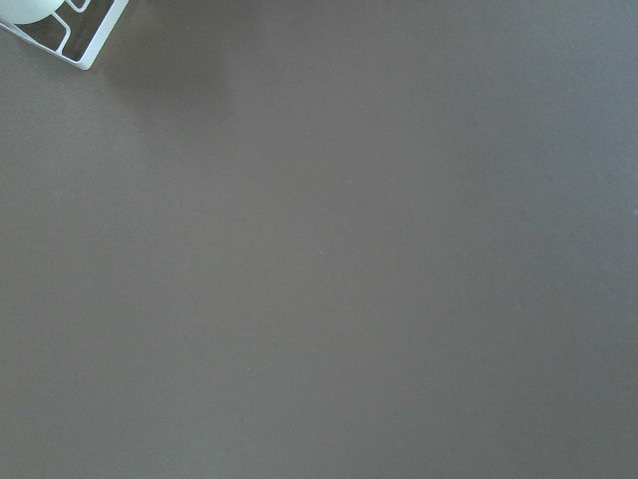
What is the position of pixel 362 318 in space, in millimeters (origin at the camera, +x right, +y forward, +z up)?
(35, 380, -63)

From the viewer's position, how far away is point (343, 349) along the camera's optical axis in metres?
0.378

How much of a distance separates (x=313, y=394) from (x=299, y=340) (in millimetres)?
44

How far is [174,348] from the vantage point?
0.389 metres

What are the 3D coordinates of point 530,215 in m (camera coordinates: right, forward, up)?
(0.172, 0.378, 0.022)

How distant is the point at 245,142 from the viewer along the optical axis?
1.320 ft

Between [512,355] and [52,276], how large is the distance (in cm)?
39.2

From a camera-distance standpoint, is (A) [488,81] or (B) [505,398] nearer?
(B) [505,398]

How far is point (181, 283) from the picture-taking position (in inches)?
15.52

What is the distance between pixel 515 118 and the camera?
38.7 centimetres

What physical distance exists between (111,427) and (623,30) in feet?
1.783

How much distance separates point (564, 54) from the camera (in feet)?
1.276

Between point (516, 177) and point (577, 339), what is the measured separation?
0.452ft

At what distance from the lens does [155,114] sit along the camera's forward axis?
1.350ft

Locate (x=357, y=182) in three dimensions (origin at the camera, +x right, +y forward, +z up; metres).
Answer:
(0.032, 0.391, 0.051)

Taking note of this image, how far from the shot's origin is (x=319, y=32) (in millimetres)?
407

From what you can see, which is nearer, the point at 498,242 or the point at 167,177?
the point at 498,242

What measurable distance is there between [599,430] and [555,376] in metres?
0.051

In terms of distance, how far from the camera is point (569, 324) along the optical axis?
36.7cm

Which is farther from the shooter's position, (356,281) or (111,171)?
(111,171)

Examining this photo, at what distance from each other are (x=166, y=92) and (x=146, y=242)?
0.444 feet
